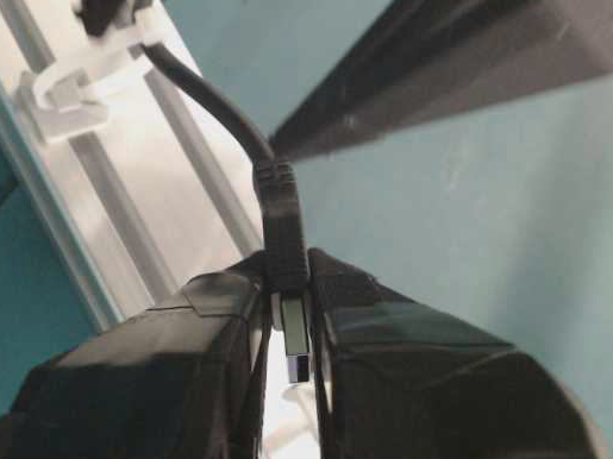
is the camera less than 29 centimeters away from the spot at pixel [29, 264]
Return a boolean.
True
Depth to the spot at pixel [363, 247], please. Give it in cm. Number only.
26.3
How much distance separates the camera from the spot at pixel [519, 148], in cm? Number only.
30.7
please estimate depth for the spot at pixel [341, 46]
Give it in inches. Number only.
11.4
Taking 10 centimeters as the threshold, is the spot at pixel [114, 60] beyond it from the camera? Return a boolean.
True
